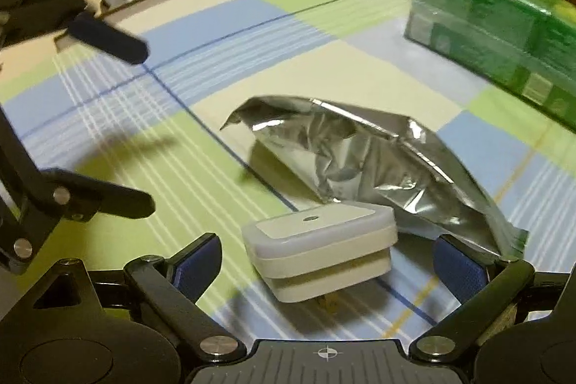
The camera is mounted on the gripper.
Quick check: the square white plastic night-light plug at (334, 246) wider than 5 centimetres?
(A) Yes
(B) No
(B) No
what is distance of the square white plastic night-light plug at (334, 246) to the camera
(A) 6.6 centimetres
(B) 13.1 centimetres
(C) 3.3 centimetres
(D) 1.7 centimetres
(B) 13.1 centimetres
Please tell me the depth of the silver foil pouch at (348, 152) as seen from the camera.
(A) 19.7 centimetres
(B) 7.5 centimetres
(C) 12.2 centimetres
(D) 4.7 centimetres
(A) 19.7 centimetres
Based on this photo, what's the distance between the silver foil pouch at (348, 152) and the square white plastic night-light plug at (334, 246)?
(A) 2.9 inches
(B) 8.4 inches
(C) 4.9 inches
(A) 2.9 inches
